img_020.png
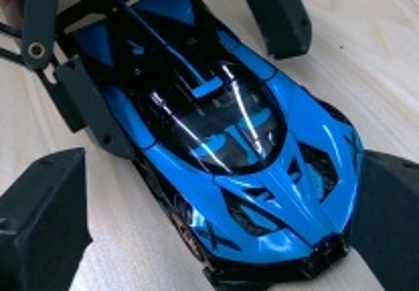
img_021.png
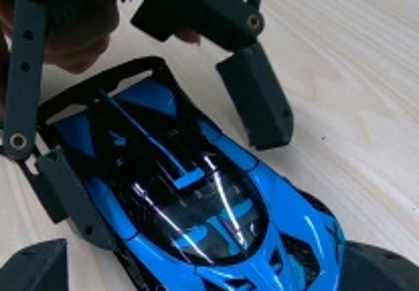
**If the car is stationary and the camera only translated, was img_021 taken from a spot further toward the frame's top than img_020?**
yes

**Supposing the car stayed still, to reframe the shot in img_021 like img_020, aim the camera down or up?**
down

